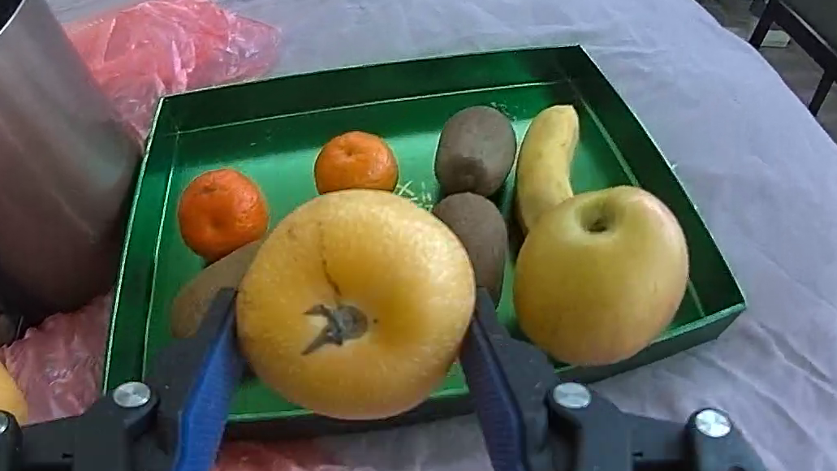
Query: Getting the banana to the plain yellow fruit at pixel <354, 306> means moving it which way on screen, right or left?
Options: right | left
Result: left
Query: Estimate the width of the plain yellow fruit at pixel <354, 306>: is it above 0.81 inches?
Options: No | Yes
Result: Yes
Query: To end up at the shallow rectangular green tray at pixel <268, 131>, should the banana be nudged left or right?
Options: right | left
Result: left
Query: With respect to the plain yellow fruit at pixel <354, 306>, does the shallow rectangular green tray at pixel <268, 131> appear down or up in the frame?
Options: down | up
Result: up
Query: The banana is the goal: which vertical direction on screen gets the plain yellow fruit at pixel <354, 306> there?
Options: up | down
Result: up
Query: Judging by depth from the camera, is the banana closer or farther than the plain yellow fruit at pixel <354, 306>?
Options: farther | closer
Result: farther
Query: Which way, closer to the camera or farther from it, must the plain yellow fruit at pixel <354, 306> be carried to arrive at the shallow rectangular green tray at pixel <268, 131>?
Options: farther | closer
Result: farther
